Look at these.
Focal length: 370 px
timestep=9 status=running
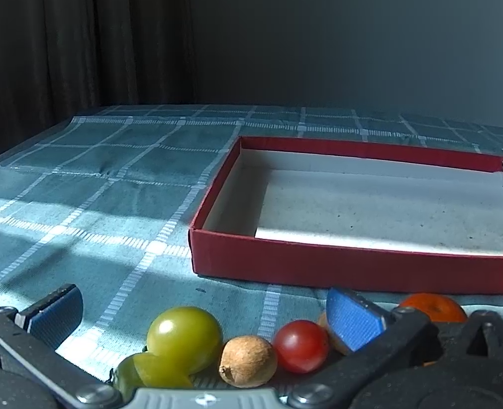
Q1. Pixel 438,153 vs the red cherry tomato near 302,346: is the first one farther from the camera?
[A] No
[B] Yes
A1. B

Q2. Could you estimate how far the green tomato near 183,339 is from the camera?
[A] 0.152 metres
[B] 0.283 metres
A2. A

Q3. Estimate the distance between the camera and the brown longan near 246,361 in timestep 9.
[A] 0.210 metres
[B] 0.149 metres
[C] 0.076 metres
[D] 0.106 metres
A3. B

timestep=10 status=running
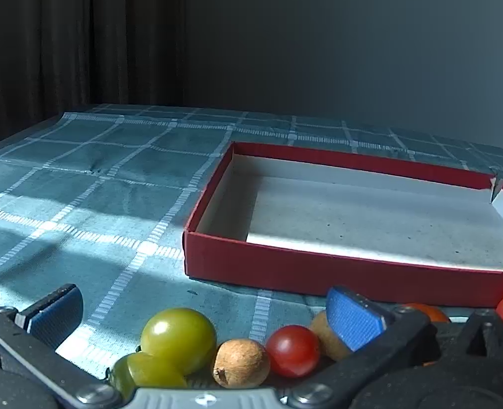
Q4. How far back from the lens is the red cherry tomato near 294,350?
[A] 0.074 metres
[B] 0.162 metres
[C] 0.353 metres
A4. B

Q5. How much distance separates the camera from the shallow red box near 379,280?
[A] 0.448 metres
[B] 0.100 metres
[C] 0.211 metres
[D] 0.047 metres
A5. C

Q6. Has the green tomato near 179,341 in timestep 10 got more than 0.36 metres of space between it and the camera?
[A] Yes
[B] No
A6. B

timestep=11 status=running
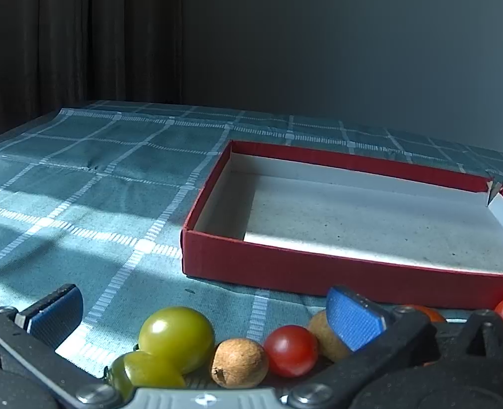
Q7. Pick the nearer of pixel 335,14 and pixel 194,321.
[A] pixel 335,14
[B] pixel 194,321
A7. B

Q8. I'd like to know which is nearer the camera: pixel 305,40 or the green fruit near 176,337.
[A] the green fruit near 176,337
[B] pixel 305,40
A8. A

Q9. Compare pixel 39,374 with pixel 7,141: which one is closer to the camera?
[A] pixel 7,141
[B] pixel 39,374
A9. B

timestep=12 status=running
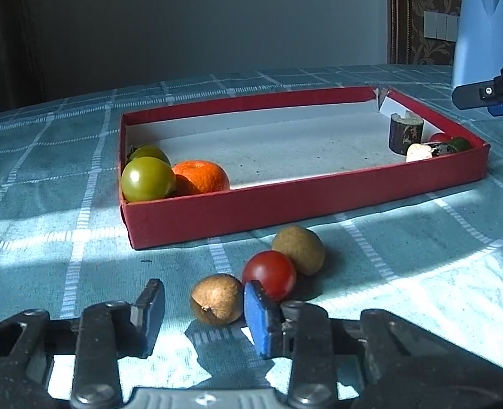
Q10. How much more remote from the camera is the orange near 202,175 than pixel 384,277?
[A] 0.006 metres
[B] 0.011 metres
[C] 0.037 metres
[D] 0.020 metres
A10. C

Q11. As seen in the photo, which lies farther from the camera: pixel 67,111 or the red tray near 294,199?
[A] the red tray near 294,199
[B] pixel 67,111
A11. B

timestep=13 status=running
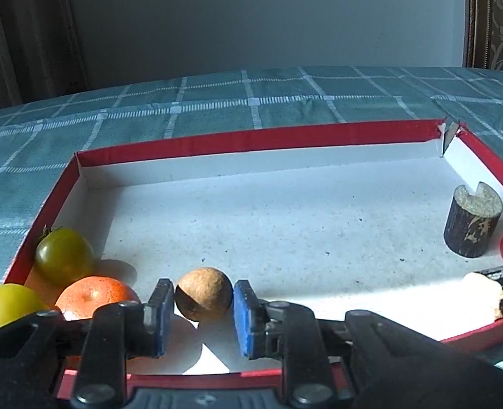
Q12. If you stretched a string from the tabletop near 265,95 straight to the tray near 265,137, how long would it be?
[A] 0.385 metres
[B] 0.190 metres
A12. B

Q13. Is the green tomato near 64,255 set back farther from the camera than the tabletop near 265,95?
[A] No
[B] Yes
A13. A

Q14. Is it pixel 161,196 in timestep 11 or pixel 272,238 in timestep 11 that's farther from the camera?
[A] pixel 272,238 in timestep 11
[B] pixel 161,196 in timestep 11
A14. B

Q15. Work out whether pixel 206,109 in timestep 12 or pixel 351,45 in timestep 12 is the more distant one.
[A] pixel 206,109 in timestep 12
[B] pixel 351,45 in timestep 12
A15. B

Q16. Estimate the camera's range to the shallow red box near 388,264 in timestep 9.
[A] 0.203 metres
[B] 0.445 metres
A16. A

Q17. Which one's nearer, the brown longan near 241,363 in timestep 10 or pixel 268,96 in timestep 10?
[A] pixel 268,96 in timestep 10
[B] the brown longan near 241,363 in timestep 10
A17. B

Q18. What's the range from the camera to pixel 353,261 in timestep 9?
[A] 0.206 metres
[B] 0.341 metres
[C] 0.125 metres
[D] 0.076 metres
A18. A

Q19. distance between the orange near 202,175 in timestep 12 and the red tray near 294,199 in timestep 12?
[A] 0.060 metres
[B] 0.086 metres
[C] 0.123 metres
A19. A

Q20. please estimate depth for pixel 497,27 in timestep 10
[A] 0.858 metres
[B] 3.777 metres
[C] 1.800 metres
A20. A

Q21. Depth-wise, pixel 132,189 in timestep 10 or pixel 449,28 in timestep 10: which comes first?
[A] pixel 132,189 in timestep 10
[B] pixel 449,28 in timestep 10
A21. A

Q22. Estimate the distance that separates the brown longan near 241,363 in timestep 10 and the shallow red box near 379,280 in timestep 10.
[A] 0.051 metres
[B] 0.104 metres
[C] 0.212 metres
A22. B

